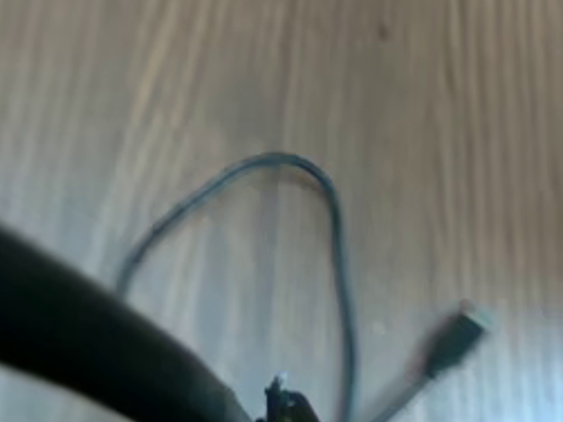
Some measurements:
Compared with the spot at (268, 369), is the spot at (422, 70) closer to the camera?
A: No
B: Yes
A
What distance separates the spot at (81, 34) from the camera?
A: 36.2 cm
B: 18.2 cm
A
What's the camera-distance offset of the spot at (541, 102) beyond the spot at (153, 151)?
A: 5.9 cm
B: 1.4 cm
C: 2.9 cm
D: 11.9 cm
A
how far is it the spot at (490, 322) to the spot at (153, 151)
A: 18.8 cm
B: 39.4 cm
A
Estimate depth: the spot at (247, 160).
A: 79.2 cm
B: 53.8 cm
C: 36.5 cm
C
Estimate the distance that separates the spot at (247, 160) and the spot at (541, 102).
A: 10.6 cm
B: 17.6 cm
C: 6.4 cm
B
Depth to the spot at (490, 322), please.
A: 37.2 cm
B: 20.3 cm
A
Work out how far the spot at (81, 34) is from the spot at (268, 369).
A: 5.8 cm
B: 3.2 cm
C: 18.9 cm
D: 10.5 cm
C
